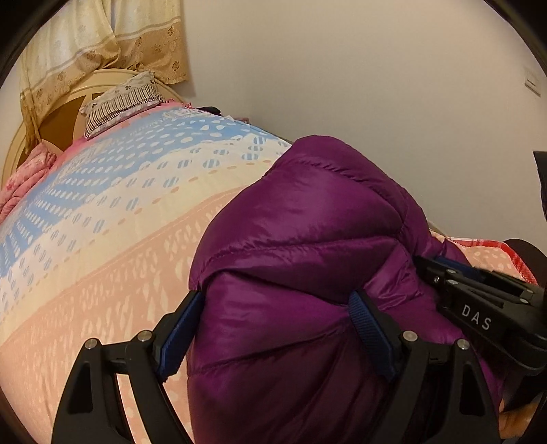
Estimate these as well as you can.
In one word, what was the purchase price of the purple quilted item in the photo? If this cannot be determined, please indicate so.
Indeterminable

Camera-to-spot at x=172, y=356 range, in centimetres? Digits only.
6.9

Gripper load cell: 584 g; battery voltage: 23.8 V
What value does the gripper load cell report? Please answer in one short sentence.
The gripper load cell reports 584 g.

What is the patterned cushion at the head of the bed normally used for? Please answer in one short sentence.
It is normally used to support the head or back of a person resting on the bed.

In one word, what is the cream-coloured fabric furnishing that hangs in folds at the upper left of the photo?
Curtain

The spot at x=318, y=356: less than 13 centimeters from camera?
yep

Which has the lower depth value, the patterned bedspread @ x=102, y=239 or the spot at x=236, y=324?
spot at x=236, y=324

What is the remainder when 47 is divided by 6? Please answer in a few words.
The remainder is five.

